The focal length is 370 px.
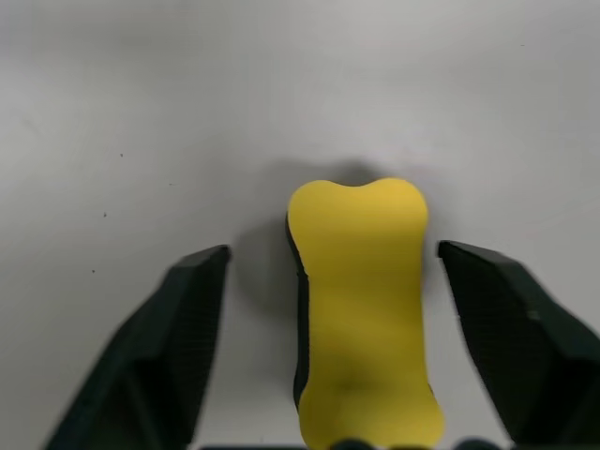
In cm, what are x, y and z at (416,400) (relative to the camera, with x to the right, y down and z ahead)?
(2.9, 4.2, 8.7)

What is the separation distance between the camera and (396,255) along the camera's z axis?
96 millimetres

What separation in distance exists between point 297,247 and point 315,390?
0.112ft

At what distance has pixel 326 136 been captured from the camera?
112 millimetres

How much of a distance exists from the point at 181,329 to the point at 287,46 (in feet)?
0.286

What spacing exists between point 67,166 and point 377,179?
90 millimetres

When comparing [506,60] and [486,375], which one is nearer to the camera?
[486,375]

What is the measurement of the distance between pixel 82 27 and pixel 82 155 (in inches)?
1.48

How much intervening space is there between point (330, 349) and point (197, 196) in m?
0.056

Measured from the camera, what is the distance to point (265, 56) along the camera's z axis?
111 millimetres

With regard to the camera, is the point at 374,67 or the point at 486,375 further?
the point at 374,67

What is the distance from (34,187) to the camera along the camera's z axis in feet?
0.338

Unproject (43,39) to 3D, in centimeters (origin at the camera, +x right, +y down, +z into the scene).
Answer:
(-7.2, -5.3, 10.5)

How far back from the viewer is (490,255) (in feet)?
0.271

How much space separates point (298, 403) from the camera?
95 mm

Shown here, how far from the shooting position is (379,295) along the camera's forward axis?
0.094m

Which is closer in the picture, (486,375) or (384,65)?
(486,375)

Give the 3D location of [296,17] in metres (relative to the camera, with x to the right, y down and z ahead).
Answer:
(0.001, -0.063, 0.112)

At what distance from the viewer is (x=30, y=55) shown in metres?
0.104

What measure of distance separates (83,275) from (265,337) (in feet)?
0.178

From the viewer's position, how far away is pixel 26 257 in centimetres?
10.3
